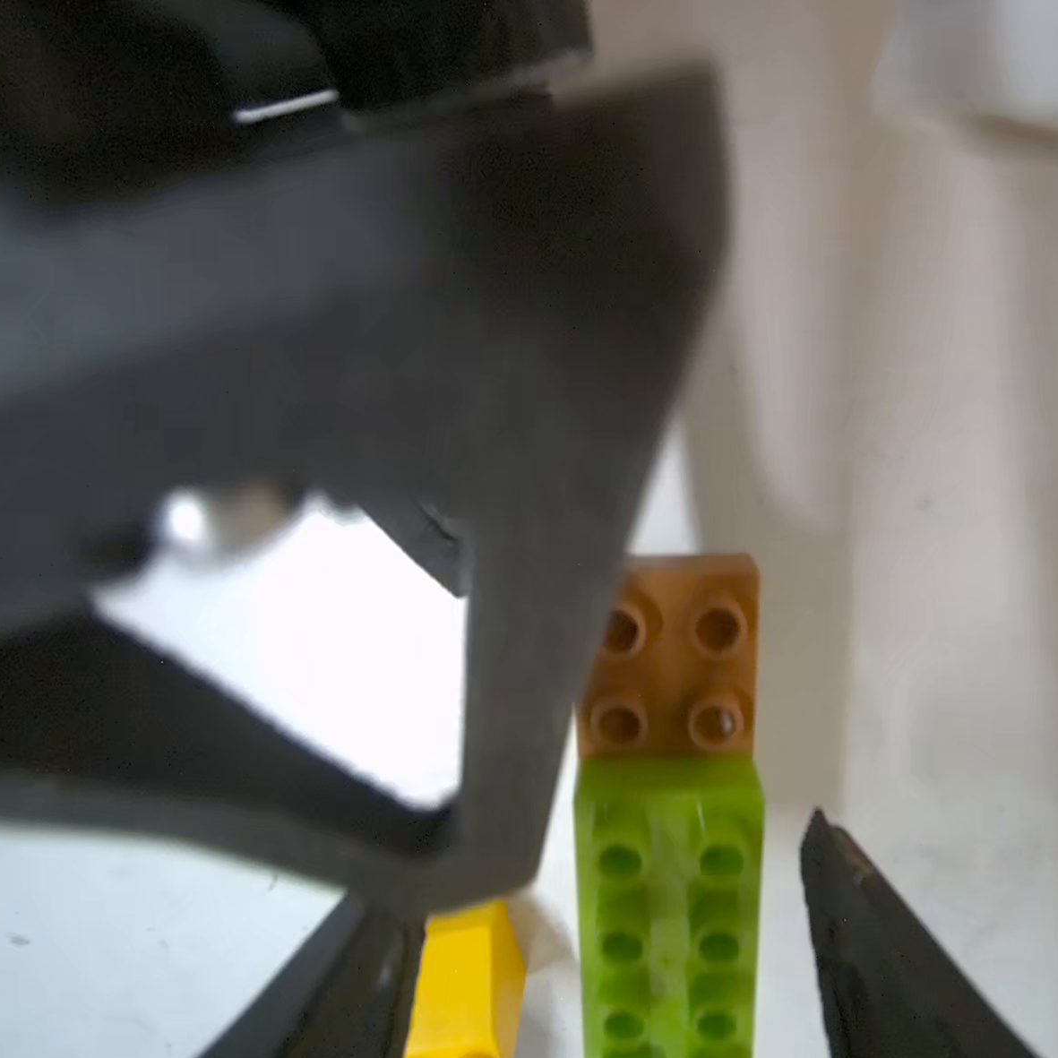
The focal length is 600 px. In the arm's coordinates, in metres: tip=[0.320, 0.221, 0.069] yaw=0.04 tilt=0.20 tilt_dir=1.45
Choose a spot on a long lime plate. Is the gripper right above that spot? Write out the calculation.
Long lime plate: pixel (670, 894)
Going straight down, the gripper lands at: (607, 863)
Error right in the image ≈ 0.011 m
Error up in the image ≈ -0.006 m
Image right, in the arm's axes = (cos(yaw), sin(yaw)) = (cos(0.04), sin(0.04)) = (0.999, 0.040)
Image up, in the arm's axes = (-sin(yaw), cos(yaw)) = (-0.040, 0.999)
Move = error right × image right + error up × image up = 0.011 × (0.999, 0.040) + (-0.006) × (-0.040, 0.999) = (0.011, -0.006) m
Target = tip + move = (0.320, 0.221) + (0.011, -0.006) = (0.331, 0.215) m
Length of the move = √(0.011² + (-0.006)²) = 0.013 m
Lined up (within 0.02 m)? 0.013 < 0.02, so yes
